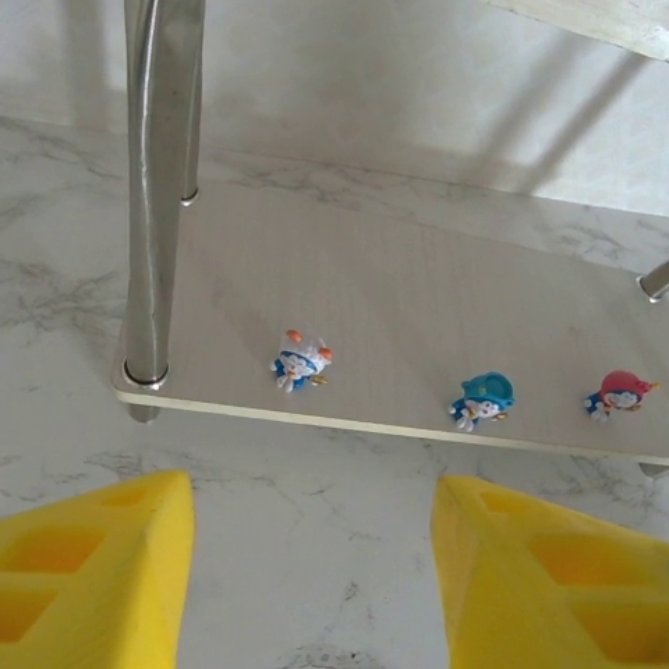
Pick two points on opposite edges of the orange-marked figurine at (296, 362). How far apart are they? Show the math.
Real span ≈ 2.8 cm
Edges: (279, 355), (320, 373)
Span in the image = √((320 - 279)² + (373 - 355)²) = 45 px
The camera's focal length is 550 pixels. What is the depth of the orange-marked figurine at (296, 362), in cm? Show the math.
Depth = focal length · real span / span in the image = 550 · 2.8 / 45 = 34.2 cm
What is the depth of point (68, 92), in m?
0.496
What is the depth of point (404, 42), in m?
0.486
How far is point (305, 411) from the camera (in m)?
0.366
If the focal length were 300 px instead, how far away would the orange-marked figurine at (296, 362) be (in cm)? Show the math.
Depth = focal length · real span / span in the image = 300 · 2.8 / 45 = 18.7 cm
